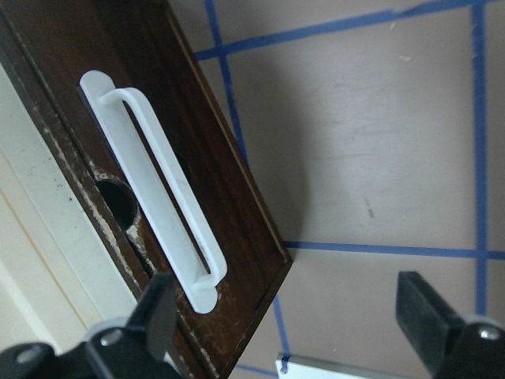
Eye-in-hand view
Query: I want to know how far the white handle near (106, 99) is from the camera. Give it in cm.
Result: about 26.4 centimeters
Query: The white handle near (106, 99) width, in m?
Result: about 0.038 meters
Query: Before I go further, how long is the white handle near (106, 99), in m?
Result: about 0.199 meters
